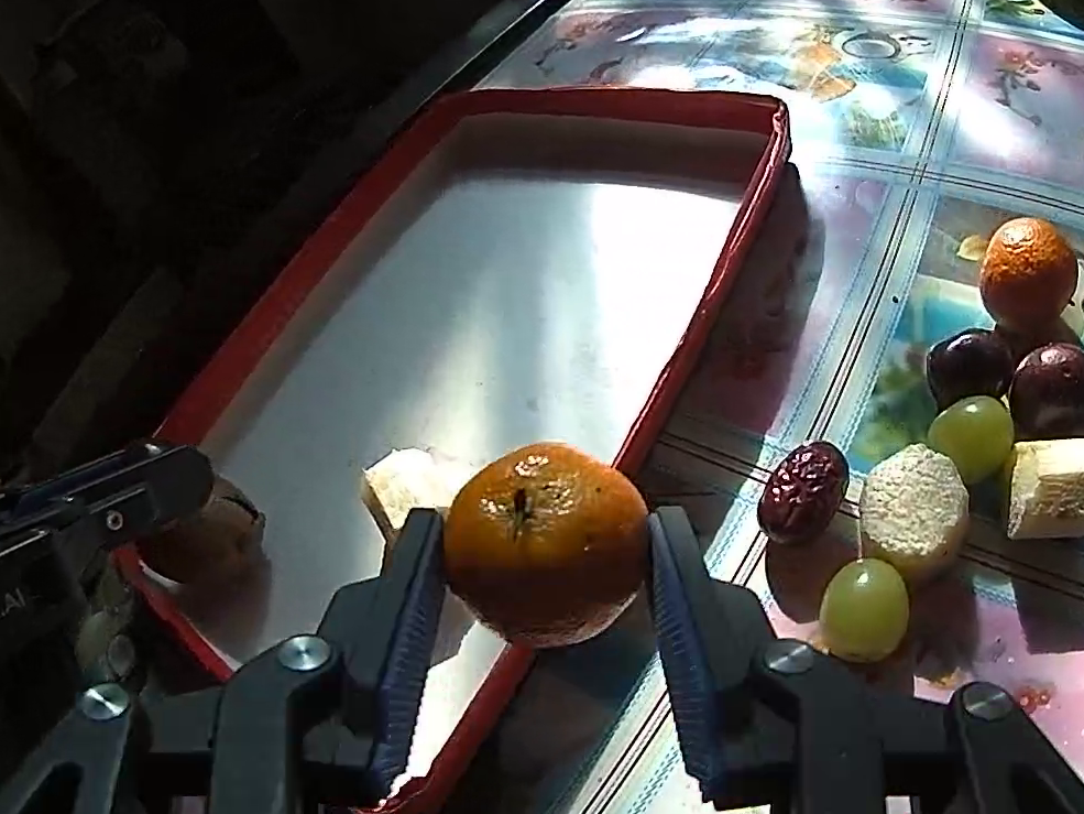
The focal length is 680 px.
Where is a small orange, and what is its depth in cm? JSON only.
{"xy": [546, 535], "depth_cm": 9.8}
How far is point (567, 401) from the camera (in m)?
0.23
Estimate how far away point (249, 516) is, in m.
0.23
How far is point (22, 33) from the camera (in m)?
1.19
